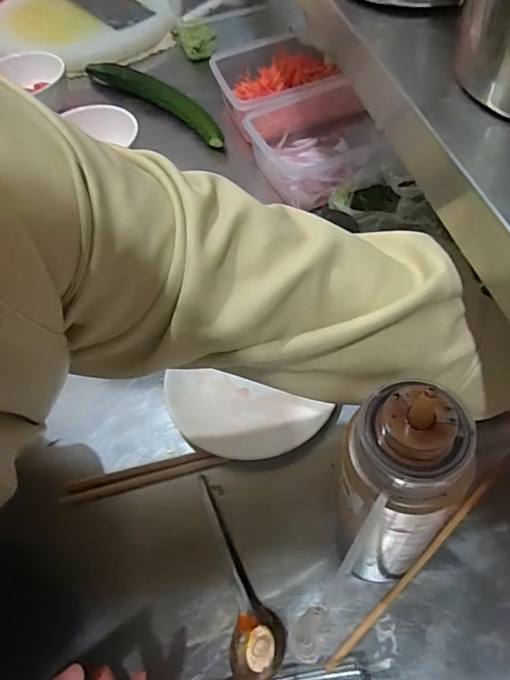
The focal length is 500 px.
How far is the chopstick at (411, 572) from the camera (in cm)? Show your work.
Endpoints: (493, 476), (327, 669)
Actual size ≈ 20.4 cm
Size in pixels = √((493 − 327)² + (669 − 476)²) = 255 px
Depth = focal length × actual size / size in pixels = 500 × 20.4 / 255 = 40.0 cm
